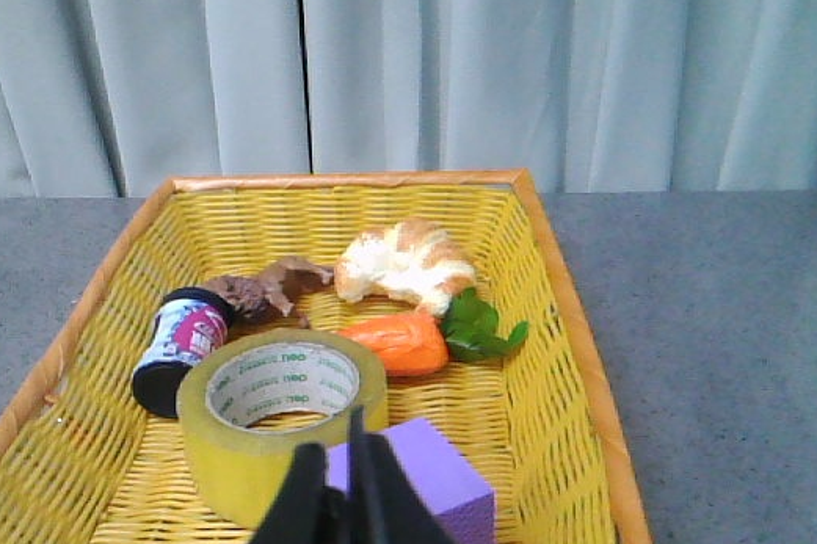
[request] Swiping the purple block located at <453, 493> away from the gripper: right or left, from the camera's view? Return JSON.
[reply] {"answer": "right"}
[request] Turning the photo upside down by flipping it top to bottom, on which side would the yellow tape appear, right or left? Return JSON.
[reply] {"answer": "left"}
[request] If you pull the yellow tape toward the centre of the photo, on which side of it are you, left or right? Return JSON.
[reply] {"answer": "right"}
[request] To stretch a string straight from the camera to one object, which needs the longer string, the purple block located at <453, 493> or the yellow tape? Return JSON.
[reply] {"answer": "the yellow tape"}
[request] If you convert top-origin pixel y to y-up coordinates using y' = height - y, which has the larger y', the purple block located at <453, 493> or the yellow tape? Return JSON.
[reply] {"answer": "the yellow tape"}
